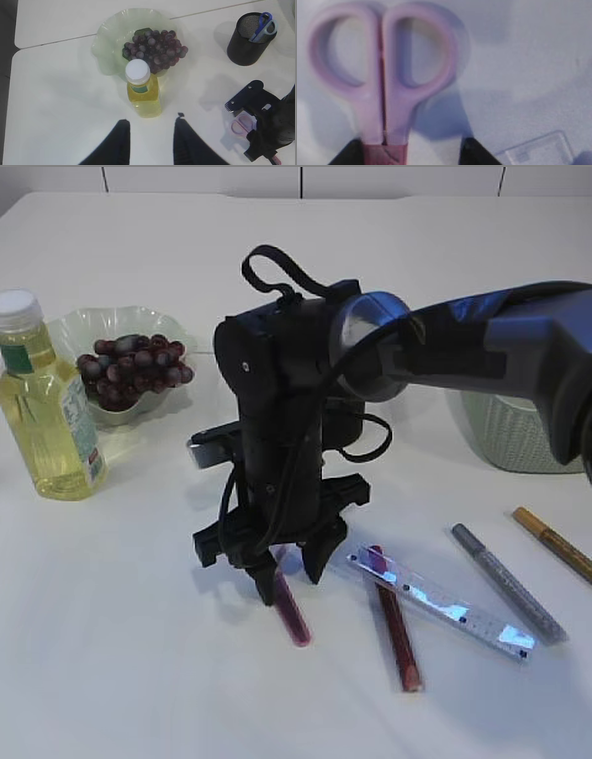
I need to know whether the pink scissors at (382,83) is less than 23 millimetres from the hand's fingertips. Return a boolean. False
